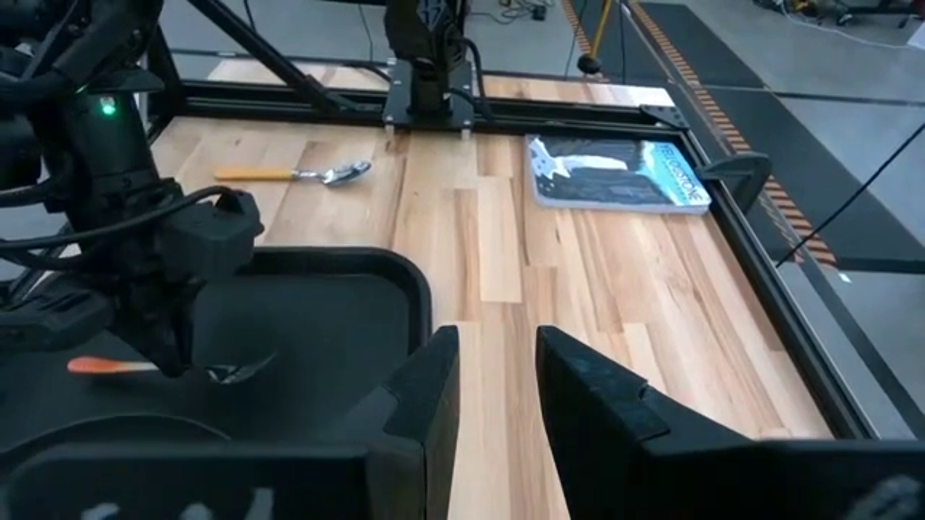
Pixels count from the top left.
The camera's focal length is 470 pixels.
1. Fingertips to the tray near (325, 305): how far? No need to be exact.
36 cm.
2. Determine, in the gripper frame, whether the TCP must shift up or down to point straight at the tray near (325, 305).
Down.
